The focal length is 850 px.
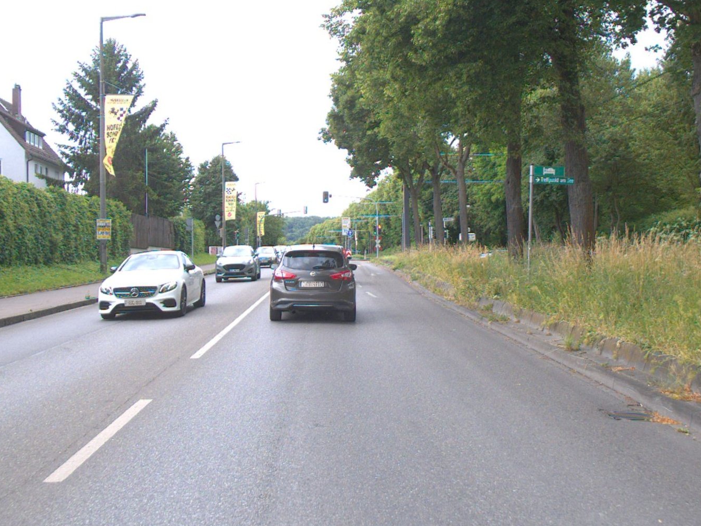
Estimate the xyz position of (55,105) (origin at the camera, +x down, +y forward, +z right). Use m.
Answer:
(-10.14, 56.95, -19.96)

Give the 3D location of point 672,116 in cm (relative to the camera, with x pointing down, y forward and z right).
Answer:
(-667, 4042, 1539)

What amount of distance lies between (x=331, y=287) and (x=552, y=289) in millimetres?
4624

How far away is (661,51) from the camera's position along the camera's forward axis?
15442 mm

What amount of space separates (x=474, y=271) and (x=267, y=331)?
280 inches

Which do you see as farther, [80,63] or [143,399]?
[80,63]

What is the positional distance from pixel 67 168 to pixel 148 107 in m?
7.08

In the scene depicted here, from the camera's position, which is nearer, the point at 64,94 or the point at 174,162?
the point at 64,94

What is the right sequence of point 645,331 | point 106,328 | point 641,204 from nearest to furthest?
1. point 645,331
2. point 106,328
3. point 641,204

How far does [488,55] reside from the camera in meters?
18.5

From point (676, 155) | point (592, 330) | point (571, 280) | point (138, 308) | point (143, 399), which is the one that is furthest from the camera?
point (676, 155)

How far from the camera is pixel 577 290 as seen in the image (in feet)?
44.9

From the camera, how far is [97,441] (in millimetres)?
6677

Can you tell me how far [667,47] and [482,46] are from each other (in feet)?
14.3

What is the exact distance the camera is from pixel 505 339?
46.4ft

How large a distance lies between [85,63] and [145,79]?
4105 mm

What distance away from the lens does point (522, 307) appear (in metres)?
16.0

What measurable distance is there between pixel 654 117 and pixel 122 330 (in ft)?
115

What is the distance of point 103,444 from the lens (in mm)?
6539

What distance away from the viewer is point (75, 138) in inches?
2304

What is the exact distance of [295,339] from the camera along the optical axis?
45.7 ft

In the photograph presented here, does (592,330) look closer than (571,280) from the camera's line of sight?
Yes

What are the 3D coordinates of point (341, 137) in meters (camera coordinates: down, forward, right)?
(-6.36, 44.82, -0.48)
